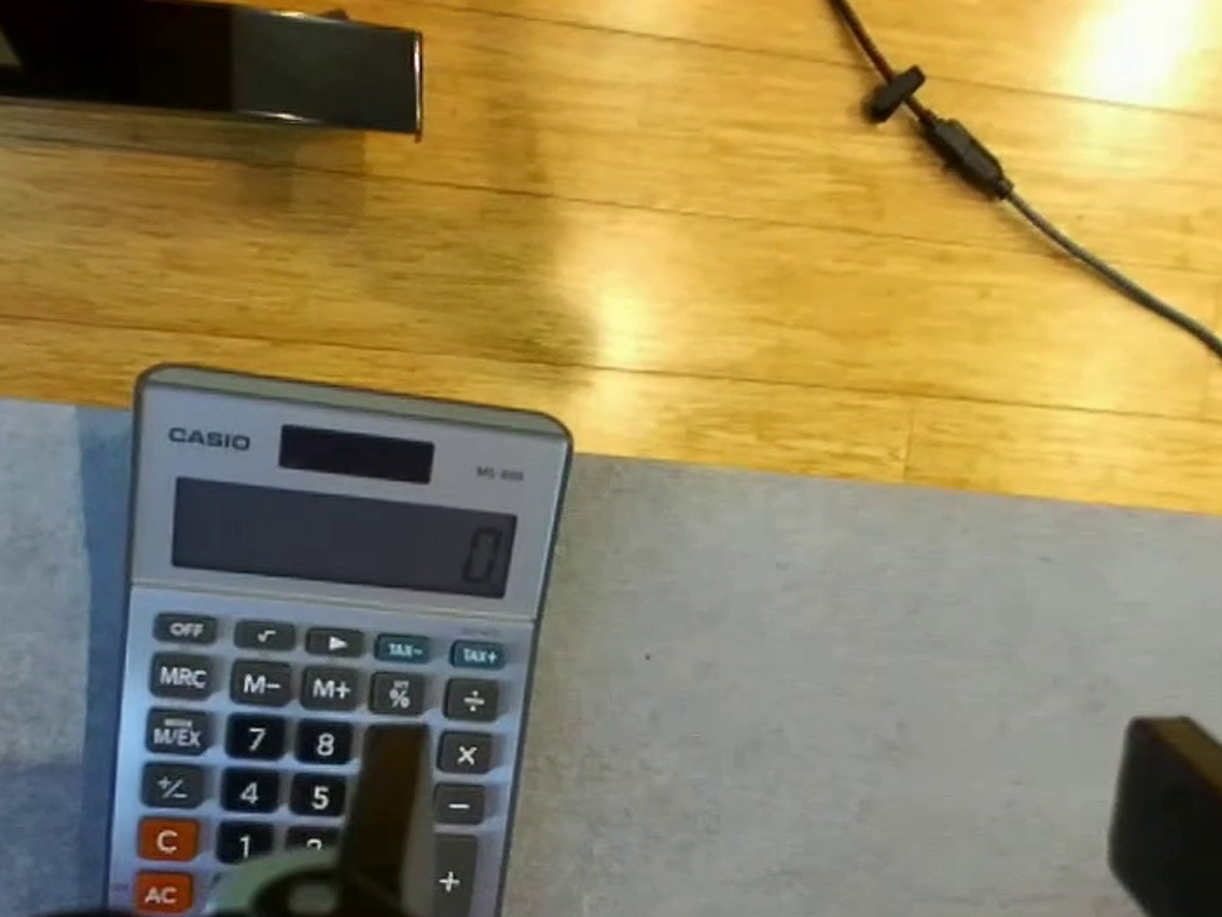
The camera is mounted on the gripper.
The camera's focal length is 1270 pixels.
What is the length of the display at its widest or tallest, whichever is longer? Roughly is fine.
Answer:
~8 cm.
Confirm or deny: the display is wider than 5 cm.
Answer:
No.
